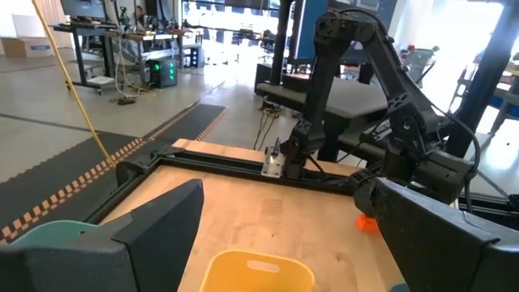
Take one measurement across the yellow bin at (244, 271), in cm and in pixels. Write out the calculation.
Real size ≈ 14.1 cm
Edges: (207, 270), (310, 270)
Size in pixels = 310 - 207 = 103 px
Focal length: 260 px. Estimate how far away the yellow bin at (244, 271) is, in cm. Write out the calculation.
Depth = focal length * real size / size in pixels = 260 * 14.1 / 103 = 35.6 cm
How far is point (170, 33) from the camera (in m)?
4.890
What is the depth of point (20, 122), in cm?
277.4
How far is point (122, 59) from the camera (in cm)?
438.6
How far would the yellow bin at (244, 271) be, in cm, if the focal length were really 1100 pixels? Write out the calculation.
Depth = focal length * real size / size in pixels = 1100 * 14.1 / 103 = 150.6 cm
